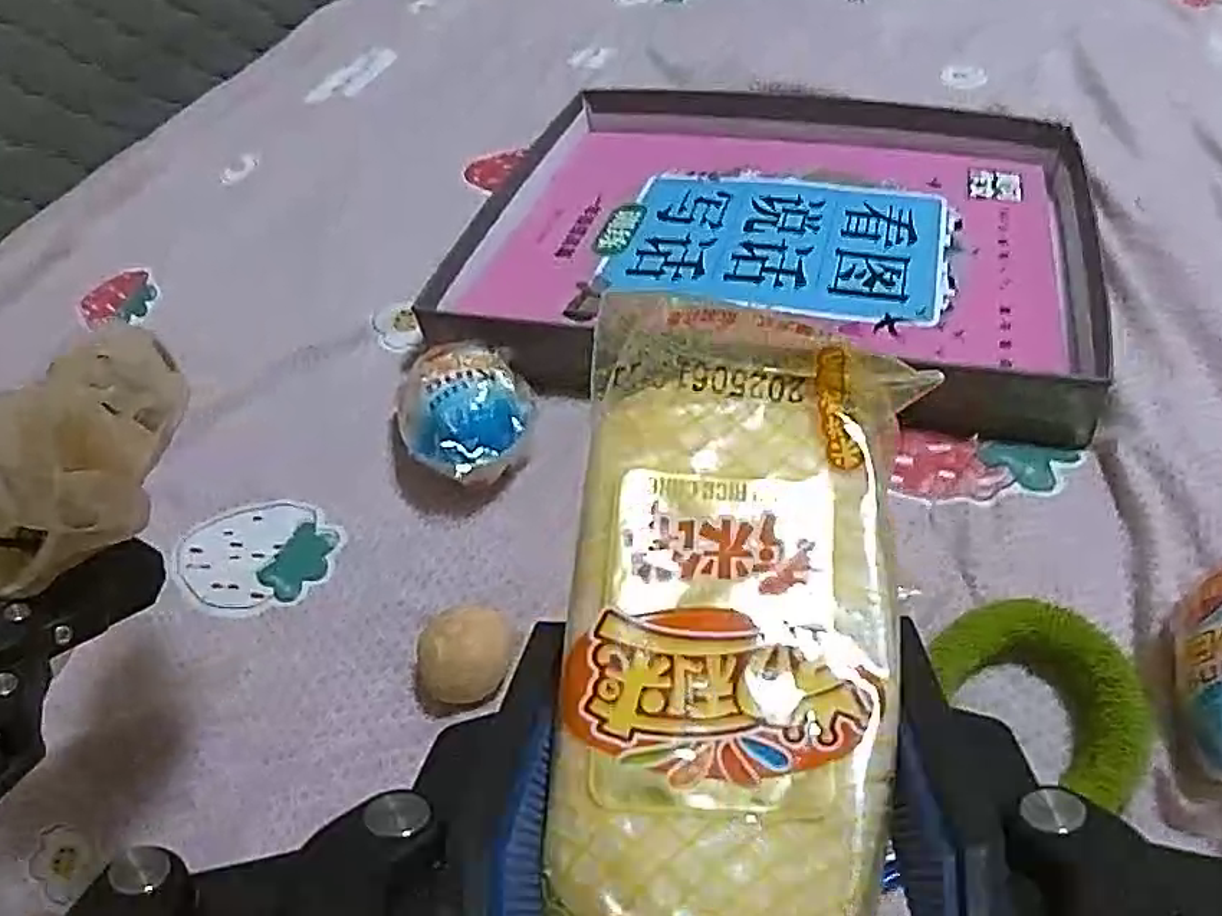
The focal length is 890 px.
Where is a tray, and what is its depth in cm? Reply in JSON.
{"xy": [1083, 276], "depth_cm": 40.2}
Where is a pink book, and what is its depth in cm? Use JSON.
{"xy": [723, 190], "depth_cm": 49.0}
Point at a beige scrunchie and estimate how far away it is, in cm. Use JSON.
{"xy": [33, 485], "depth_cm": 14.8}
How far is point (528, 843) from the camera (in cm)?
8.2
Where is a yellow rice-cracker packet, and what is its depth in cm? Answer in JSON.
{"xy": [731, 636], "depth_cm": 9.9}
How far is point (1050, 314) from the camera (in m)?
0.396
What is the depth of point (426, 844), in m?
0.072
